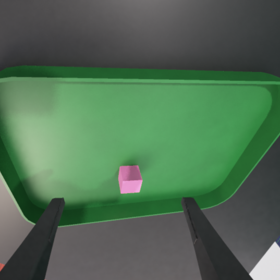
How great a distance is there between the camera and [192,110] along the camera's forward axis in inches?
6.91

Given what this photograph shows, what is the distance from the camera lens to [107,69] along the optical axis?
131 millimetres

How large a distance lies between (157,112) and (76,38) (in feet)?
0.296

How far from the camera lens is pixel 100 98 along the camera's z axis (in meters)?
0.144

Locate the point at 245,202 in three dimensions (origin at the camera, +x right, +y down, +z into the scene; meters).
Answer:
(0.195, 0.117, 0.343)

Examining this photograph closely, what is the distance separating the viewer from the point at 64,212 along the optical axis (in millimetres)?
228

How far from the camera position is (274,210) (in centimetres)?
40.1

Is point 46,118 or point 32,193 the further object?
point 32,193

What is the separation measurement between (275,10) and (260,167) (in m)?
0.208

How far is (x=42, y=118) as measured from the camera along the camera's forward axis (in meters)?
0.142

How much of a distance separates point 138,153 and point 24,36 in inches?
5.53

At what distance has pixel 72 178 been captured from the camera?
19.6 cm

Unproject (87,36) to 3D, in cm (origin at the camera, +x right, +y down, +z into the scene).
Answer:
(-3.6, -7.2, 11.7)

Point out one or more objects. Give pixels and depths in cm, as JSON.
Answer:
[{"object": "tray", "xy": [126, 130], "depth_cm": 17.1}, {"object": "cube", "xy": [130, 179], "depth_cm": 18.8}]

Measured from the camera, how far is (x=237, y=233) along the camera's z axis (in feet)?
1.473

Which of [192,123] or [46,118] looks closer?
[46,118]

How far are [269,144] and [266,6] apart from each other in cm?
13.2
